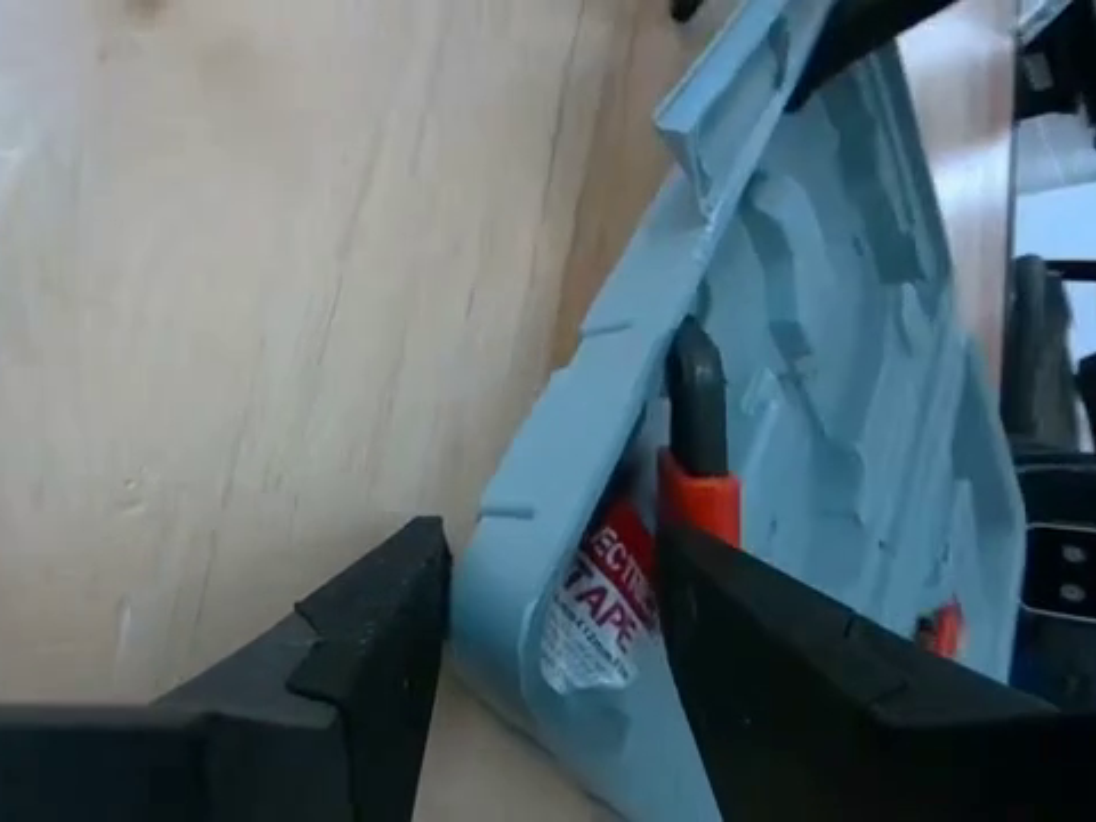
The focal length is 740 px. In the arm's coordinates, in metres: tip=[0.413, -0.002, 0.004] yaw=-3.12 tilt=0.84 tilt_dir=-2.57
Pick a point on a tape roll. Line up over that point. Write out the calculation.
Tape roll: pixel (610, 599)
Where the gripper would land: (551, 548)
Gap right in the picture ~ 0.009 m
Gap up in the picture ~ -0.009 m
Picture right, in the arm's axes = (cos(yaw), sin(yaw)) = (cos(-3.12), sin(-3.12)) = (-1.000, -0.022)
Picture up, in the arm's axes = (-sin(yaw), cos(yaw)) = (0.022, -1.000)
Move = gap right * picture right + gap up * picture up = 0.009 * (-1.000, -0.022) + (-0.009) * (0.022, -1.000) = (-0.009, 0.009) m
Target = tip + move = (0.413, -0.002) + (-0.009, 0.009) = (0.404, 0.007) m
Length of the move = sqrt((-0.009)**2 + 0.009**2) = 0.013 m
Lined up already (within 0.02 m)? 0.013 < 0.02, so yes
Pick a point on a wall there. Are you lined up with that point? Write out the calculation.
Wall there: pixel (512, 569)
Where the gripper would land: (551, 548)
Gap right in the picture ~ -0.017 m
Gap up in the picture ~ -0.001 m
Picture right, in the arm's axes = (cos(yaw), sin(yaw)) = (cos(-3.12), sin(-3.12)) = (-1.000, -0.022)
Picture up, in the arm's axes = (-sin(yaw), cos(yaw)) = (0.022, -1.000)
Move = gap right * picture right + gap up * picture up = -0.017 * (-1.000, -0.022) + (-0.001) * (0.022, -1.000) = (0.017, 0.001) m
Target = tip + move = (0.413, -0.002) + (0.017, 0.001) = (0.430, -0.001) m
Length of the move = sqrt(0.017**2 + 0.001**2) = 0.017 m
Lined up (within 0.02 m)? 0.017 < 0.02, so yes
